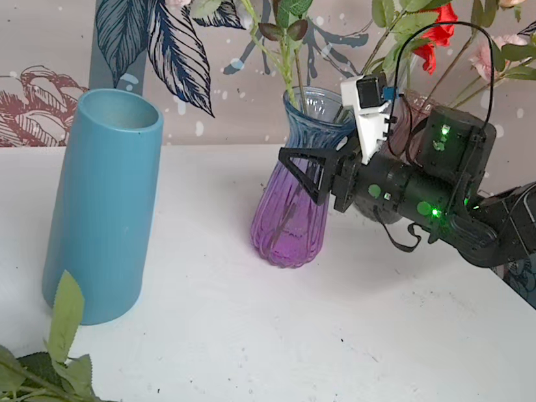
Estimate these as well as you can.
- Looking at this photo directly, which side of the picture is the teal cylinder vase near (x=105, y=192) on, right or left?
- Left
- After a horizontal flip (left swapped with right), which half of the image would the teal cylinder vase be in, right or left?
- Right
